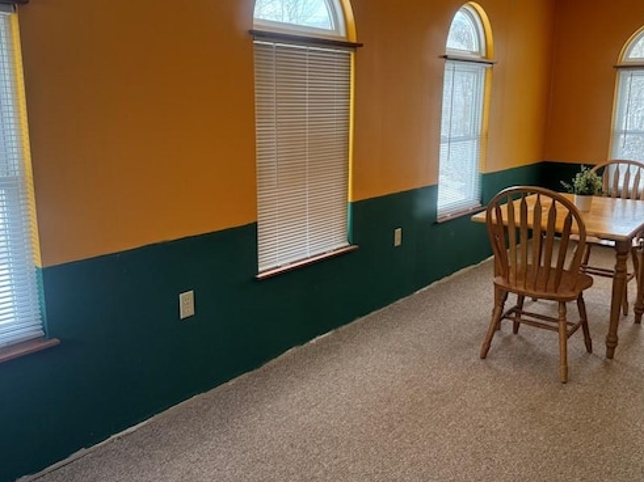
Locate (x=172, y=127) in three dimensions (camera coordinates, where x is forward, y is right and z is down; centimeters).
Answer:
(213, -60, -45)

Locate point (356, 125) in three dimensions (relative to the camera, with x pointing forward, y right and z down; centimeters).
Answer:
(303, 20, -67)

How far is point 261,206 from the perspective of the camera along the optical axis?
263 cm

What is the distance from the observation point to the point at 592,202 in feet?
10.7

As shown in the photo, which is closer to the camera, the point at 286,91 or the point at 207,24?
the point at 207,24

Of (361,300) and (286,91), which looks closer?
(286,91)

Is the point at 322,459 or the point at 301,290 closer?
the point at 322,459

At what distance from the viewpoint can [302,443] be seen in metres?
2.15

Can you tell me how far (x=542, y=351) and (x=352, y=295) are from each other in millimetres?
1112

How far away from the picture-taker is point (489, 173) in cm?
440

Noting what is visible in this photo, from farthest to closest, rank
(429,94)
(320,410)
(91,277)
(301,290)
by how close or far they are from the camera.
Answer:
1. (429,94)
2. (301,290)
3. (320,410)
4. (91,277)

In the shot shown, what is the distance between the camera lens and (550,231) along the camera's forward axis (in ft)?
8.07

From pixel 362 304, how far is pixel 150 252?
1555mm

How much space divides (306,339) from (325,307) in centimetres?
22

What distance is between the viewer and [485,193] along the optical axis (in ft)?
14.4

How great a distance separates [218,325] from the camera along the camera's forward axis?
8.24 feet

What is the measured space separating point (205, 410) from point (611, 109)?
4.44 meters

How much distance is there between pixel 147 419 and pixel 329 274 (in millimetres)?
1231

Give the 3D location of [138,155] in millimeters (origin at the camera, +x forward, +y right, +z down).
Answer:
(2048, -700, -329)

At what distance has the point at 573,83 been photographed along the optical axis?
493cm

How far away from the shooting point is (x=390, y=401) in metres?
2.43

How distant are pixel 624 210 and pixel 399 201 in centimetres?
134

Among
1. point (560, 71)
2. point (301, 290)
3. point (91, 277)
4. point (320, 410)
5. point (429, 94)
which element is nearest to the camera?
point (91, 277)
